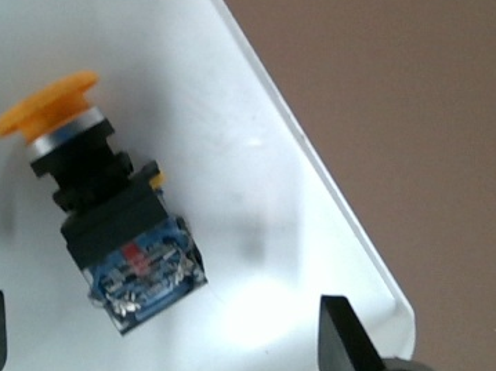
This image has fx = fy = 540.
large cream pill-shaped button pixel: Not found.
